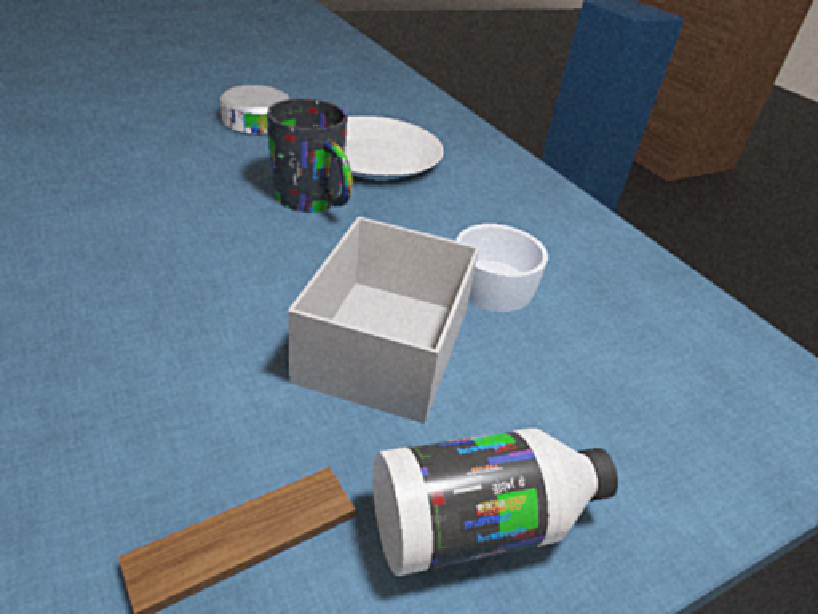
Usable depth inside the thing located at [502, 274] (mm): 37
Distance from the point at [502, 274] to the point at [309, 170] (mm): 221
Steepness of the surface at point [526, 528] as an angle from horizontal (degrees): 72
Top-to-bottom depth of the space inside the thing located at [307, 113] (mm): 84
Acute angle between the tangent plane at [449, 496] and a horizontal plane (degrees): 27
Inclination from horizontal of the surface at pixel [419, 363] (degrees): 90
